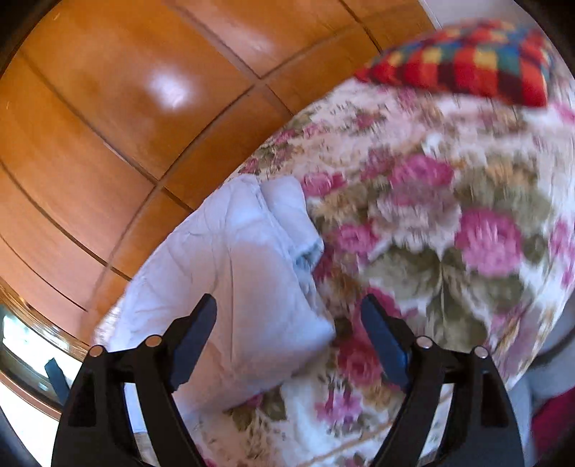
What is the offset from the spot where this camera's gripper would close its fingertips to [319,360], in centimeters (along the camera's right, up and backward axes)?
(2.3, -4.9, -1.1)

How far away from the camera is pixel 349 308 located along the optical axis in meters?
0.150

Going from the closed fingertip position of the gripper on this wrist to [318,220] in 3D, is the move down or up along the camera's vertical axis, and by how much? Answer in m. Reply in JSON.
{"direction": "up", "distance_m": 0.057}

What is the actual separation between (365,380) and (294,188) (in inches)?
7.86

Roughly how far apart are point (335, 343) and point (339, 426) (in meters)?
0.061

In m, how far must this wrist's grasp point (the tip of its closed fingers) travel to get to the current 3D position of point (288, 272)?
0.024

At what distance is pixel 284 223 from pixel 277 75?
506 millimetres

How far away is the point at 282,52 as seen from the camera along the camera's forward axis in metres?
0.428

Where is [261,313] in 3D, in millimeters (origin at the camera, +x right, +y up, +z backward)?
(-15, -46, -133)

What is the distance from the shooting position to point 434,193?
0.153m

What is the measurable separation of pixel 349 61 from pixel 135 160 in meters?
0.682

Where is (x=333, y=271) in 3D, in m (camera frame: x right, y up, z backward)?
(0.038, -0.024, -0.176)

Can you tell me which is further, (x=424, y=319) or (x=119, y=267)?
(x=119, y=267)

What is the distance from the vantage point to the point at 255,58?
423 mm

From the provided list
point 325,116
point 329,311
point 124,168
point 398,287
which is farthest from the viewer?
point 124,168

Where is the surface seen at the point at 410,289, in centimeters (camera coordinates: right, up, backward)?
(8.2, -3.2, -12.6)

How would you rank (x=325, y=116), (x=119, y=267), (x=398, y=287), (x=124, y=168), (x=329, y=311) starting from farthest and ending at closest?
(x=119, y=267), (x=124, y=168), (x=325, y=116), (x=329, y=311), (x=398, y=287)

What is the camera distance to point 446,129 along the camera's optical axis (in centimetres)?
17.7

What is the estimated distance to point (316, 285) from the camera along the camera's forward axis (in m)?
0.180

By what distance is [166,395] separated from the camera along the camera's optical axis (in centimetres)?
4.7

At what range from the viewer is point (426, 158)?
178mm

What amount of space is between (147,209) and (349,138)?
1.907ft

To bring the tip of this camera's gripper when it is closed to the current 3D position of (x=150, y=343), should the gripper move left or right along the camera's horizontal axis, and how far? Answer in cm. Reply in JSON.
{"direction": "left", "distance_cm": 5.4}

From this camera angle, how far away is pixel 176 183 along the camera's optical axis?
557 mm

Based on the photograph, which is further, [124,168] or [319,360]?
[124,168]

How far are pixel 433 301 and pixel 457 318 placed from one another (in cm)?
2.0

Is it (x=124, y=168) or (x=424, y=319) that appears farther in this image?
(x=124, y=168)
